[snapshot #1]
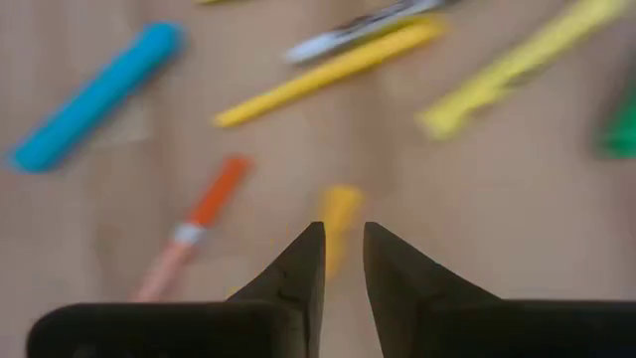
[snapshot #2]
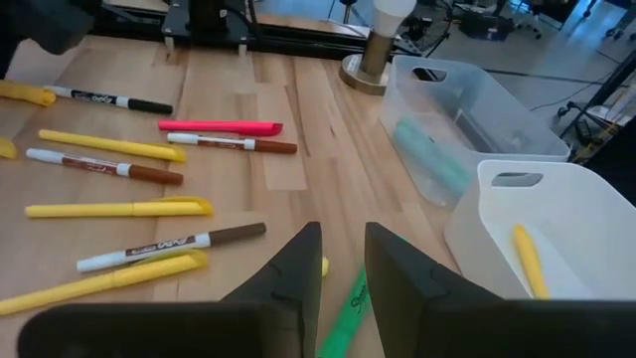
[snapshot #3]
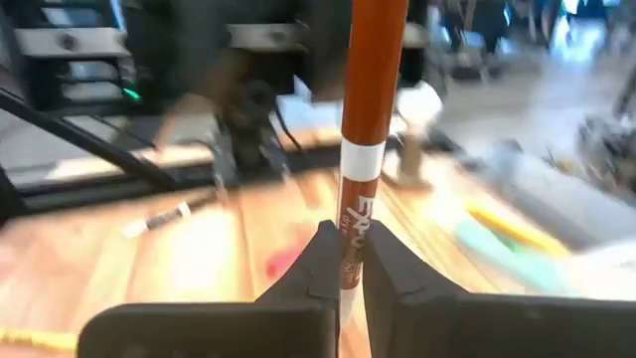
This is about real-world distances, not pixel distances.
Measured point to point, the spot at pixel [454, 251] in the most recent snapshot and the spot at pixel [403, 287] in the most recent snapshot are 36 cm apart.
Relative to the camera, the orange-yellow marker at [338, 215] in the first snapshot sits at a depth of 17 cm.
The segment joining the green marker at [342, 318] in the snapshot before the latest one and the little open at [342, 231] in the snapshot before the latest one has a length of 9 cm.
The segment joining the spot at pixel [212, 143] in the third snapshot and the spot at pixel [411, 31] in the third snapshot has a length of 53 cm.
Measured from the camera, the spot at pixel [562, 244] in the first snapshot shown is 17 cm away.
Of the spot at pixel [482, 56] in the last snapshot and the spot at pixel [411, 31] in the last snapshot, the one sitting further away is the spot at pixel [482, 56] in the last snapshot.
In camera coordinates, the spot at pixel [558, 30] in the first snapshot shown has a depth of 17 cm.
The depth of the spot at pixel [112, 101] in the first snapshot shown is 19 cm.
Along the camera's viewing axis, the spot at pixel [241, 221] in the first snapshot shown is 19 cm out.
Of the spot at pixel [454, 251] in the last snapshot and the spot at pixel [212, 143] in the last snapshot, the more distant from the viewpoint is the spot at pixel [212, 143] in the last snapshot.
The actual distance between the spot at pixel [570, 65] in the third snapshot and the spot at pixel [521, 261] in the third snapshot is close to 539 cm.
